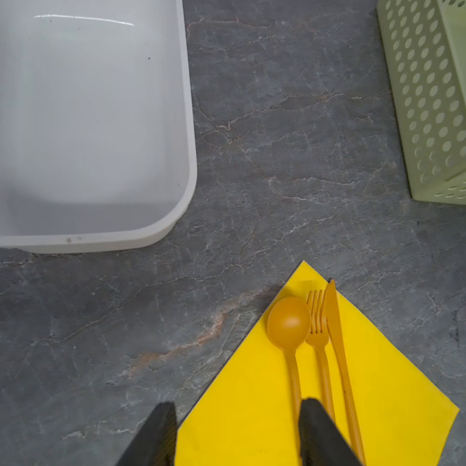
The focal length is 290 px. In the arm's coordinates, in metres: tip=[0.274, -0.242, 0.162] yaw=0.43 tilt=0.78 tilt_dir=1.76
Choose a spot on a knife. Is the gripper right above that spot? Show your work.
Knife: pixel (331, 303)
Spot straight below the gripper: (187, 378)
Gap right in the image ~ 0.131 m
Gap up in the image ~ 0.057 m
Image right, in the arm's axes = (cos(yaw), sin(yaw)) = (cos(0.43), sin(0.43)) = (0.909, 0.417)
Image up, in the arm's axes = (-sin(yaw), cos(yaw)) = (-0.417, 0.909)
Move = gap right * image right + gap up * image up = 0.131 * (0.909, 0.417) + 0.057 * (-0.417, 0.909) = (0.095, 0.106) m
Goal = tip + move = (0.274, -0.242) + (0.095, 0.106) = (0.369, -0.136) m
Length of the move = sqrt(0.095**2 + 0.106**2) = 0.142 m
Lined up (within 0.02 m)? 0.142 >= 0.02, so no
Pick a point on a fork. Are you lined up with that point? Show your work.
Fork: pixel (320, 336)
Spot straight below the gripper: (187, 378)
Gap right in the image ~ 0.117 m
Gap up in the image ~ 0.030 m
Image right, in the arm's axes = (cos(yaw), sin(yaw)) = (cos(0.43), sin(0.43)) = (0.909, 0.417)
Image up, in the arm's axes = (-sin(yaw), cos(yaw)) = (-0.417, 0.909)
Move = gap right * image right + gap up * image up = 0.117 * (0.909, 0.417) + 0.030 * (-0.417, 0.909) = (0.094, 0.076) m
Goal = tip + move = (0.274, -0.242) + (0.094, 0.076) = (0.368, -0.166) m
Length of the move = sqrt(0.094**2 + 0.076**2) = 0.121 m
Lined up (within 0.02 m)? 0.121 >= 0.02, so no
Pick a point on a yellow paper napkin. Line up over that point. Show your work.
Yellow paper napkin: pixel (237, 456)
Spot straight below the gripper: (187, 378)
Gap right in the image ~ 0.041 m
Gap up in the image ~ -0.054 m
Image right, in the arm's axes = (cos(yaw), sin(yaw)) = (cos(0.43), sin(0.43)) = (0.909, 0.417)
Image up, in the arm's axes = (-sin(yaw), cos(yaw)) = (-0.417, 0.909)
Move = gap right * image right + gap up * image up = 0.041 * (0.909, 0.417) + (-0.054) * (-0.417, 0.909) = (0.060, -0.032) m
Goal = tip + move = (0.274, -0.242) + (0.060, -0.032) = (0.334, -0.274) m
Length of the move = sqrt(0.060**2 + (-0.032)**2) = 0.068 m
Lined up before the move (within 0.02 m)? 0.068 >= 0.02, so no
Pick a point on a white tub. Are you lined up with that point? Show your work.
White tub: pixel (56, 149)
Spot straight below the gripper: (187, 378)
Gap right in the image ~ -0.119 m
Gap up in the image ~ 0.175 m
Image right, in the arm's axes = (cos(yaw), sin(yaw)) = (cos(0.43), sin(0.43)) = (0.909, 0.417)
Image up, in the arm's axes = (-sin(yaw), cos(yaw)) = (-0.417, 0.909)
Move = gap right * image right + gap up * image up = -0.119 * (0.909, 0.417) + 0.175 * (-0.417, 0.909) = (-0.181, 0.109) m
Goal = tip + move = (0.274, -0.242) + (-0.181, 0.109) = (0.093, -0.133) m
Length of the move = sqrt((-0.181)**2 + 0.109**2) = 0.211 m
Lined up (within 0.02 m)? 0.211 >= 0.02, so no
